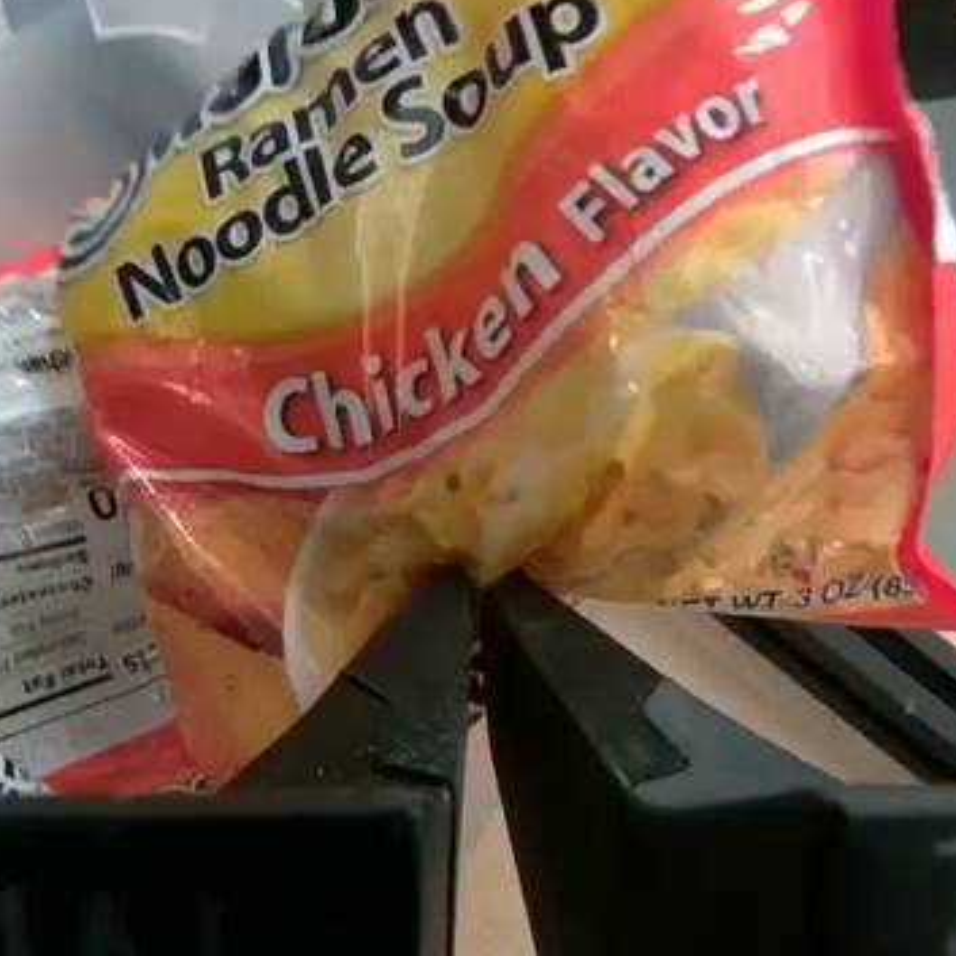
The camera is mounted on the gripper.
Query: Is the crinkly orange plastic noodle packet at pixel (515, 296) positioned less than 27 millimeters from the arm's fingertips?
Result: No.
